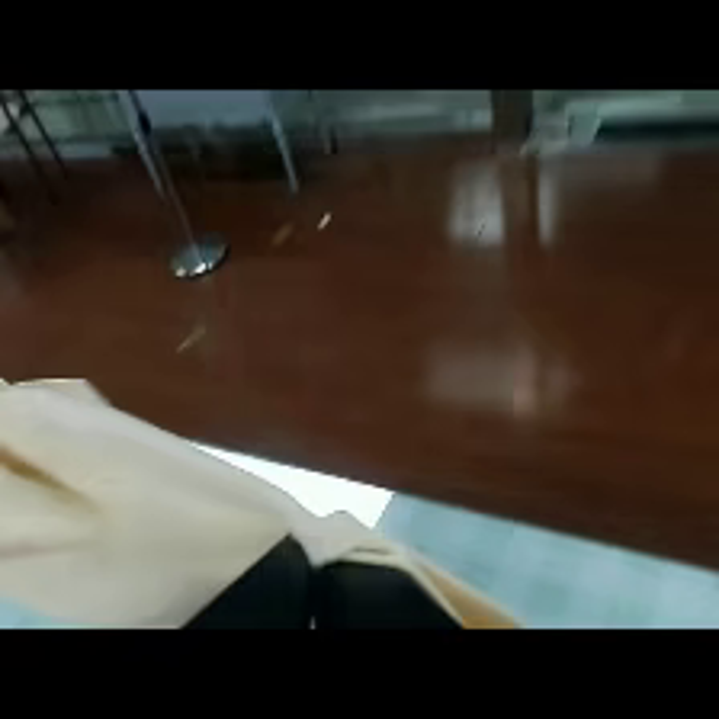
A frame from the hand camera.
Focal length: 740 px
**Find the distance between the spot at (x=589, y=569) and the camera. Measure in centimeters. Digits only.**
71.6

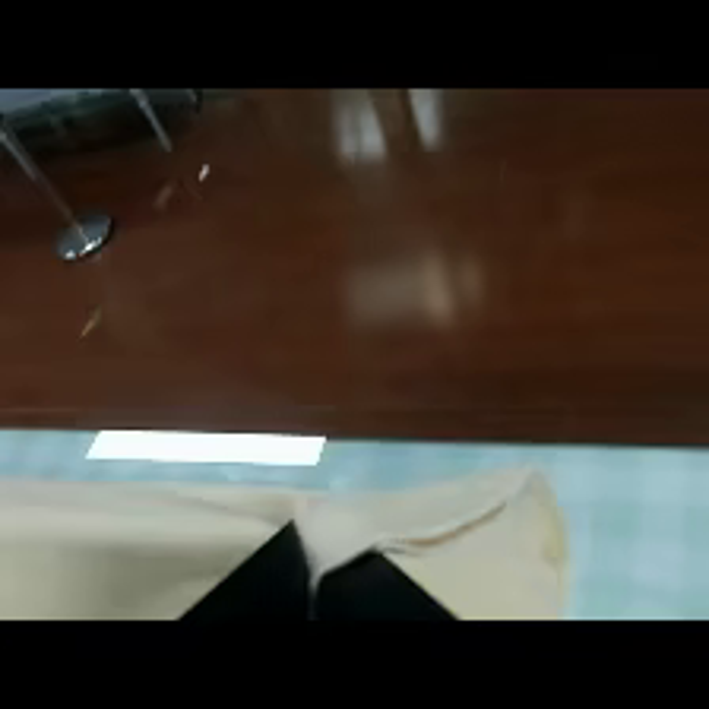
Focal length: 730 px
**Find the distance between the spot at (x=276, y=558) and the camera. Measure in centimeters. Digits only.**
16.0

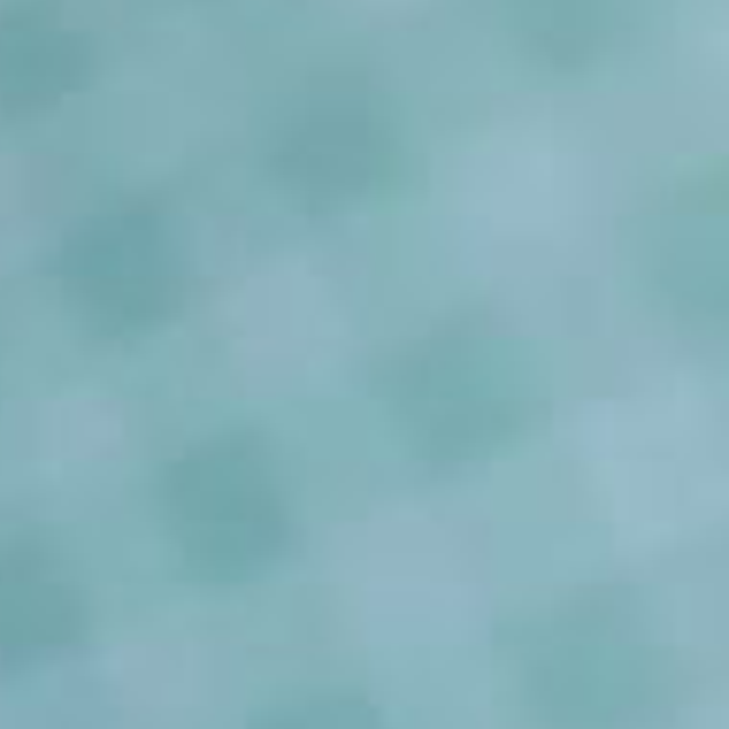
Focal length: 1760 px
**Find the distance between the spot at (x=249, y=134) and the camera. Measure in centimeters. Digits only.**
52.7

